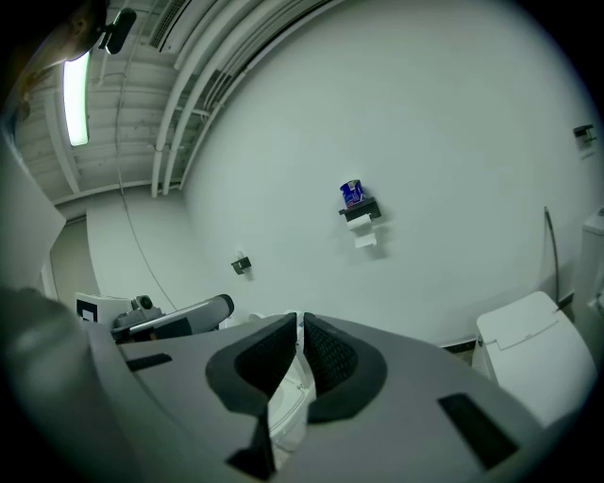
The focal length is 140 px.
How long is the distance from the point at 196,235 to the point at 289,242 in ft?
5.684

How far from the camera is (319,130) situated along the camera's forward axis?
26.74 inches

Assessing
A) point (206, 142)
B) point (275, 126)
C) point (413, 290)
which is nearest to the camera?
point (413, 290)

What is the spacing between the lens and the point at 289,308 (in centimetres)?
115.4

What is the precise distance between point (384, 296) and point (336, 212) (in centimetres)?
55.1

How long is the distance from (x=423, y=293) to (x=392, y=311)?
209 mm

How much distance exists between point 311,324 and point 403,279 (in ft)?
2.554

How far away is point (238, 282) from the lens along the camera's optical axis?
4.902 feet

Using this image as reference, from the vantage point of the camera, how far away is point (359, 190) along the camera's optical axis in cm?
58.3

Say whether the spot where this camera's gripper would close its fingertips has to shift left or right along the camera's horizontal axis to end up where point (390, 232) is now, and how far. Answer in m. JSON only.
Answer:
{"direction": "right", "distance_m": 0.441}

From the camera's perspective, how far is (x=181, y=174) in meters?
1.703

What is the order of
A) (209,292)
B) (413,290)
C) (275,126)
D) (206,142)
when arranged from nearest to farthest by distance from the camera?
(413,290), (275,126), (206,142), (209,292)

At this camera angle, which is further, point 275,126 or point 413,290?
point 275,126

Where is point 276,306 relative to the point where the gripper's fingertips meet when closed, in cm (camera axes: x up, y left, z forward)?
(-53.3, 23.4, 113.5)

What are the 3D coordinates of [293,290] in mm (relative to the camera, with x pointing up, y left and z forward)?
(-368, 71, 1074)

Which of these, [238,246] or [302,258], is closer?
[302,258]

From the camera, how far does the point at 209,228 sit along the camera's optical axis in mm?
1581

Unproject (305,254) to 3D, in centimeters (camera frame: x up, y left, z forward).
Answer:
(-7.6, -2.1, 93.2)

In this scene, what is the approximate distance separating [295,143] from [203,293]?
220.7cm

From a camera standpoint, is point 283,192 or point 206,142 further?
point 206,142

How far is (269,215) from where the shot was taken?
1.013 metres

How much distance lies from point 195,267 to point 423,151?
8.649 ft

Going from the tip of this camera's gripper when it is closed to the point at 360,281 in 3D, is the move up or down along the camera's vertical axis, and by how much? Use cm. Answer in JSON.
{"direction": "down", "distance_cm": 17.3}

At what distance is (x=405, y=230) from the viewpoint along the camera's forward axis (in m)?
0.597

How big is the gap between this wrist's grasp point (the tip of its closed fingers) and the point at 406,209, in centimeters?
71.0

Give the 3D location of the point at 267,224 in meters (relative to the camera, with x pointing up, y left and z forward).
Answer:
(0.133, 0.259, 1.045)

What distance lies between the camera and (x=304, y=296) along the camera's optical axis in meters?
1.032
